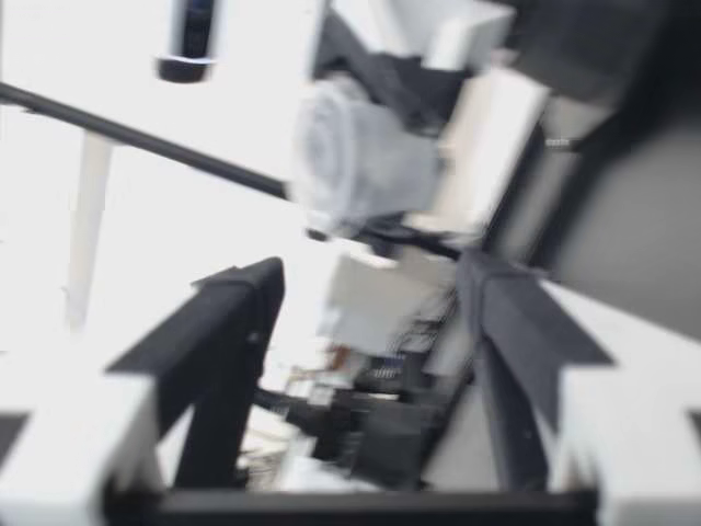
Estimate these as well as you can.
(1) From this vantage point, how far off is the point at (555, 276) in millimetres? Roughly is fine. Number only.
Solution: 600
(2) how much deeper in the frame is the point at (164, 149) than the point at (611, 240)
[millimetres] Roughly is fine. Number only.
Solution: 225
(3) distance from the point at (165, 73) to the point at (563, 315) in millimetres? Roughly is fine. Number only.
Solution: 325
(4) How far back from the lens is the point at (613, 238) in millimetres? Roughly is fine. Number only.
Solution: 505
